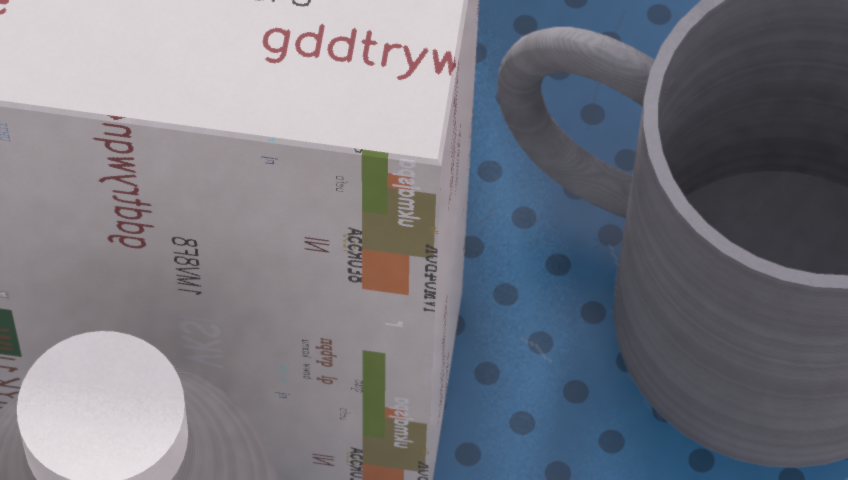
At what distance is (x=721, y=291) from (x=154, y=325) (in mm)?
118

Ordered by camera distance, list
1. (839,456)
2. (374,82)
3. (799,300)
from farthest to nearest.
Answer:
(839,456) > (799,300) > (374,82)

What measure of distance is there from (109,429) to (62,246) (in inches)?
2.58

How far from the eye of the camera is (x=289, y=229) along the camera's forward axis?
60.9cm

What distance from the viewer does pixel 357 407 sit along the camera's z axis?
677mm

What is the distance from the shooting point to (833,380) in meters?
0.694

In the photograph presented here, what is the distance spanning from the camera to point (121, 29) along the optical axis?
590 mm

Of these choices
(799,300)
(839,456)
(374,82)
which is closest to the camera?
(374,82)

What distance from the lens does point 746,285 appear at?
66.3 centimetres

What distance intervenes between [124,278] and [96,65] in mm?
65

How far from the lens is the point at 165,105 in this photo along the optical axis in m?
0.583

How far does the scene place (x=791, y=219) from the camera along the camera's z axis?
2.492 ft

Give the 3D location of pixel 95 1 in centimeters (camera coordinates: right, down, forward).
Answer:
(-6.0, -4.4, 59.3)

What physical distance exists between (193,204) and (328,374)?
7.2cm

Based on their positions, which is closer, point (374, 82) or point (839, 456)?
point (374, 82)

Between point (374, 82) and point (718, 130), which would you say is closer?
point (374, 82)

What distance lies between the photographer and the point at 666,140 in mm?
720

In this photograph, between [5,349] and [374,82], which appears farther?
[5,349]

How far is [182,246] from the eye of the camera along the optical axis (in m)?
0.622

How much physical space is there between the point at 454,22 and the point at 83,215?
83 millimetres

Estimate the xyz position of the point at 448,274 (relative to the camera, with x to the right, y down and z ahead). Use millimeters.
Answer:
(5, 7, 669)

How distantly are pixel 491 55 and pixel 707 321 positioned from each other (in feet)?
0.408

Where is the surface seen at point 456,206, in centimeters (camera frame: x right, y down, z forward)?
(0.7, -0.7, 66.3)
